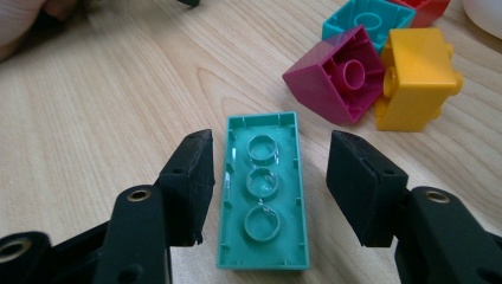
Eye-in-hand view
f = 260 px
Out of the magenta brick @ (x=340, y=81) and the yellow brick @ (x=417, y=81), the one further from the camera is the magenta brick.
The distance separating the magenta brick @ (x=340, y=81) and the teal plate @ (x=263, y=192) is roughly 5.9 cm.
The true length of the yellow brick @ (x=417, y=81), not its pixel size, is 4.3 cm.
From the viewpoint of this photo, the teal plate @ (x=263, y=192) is 10.6 cm away.
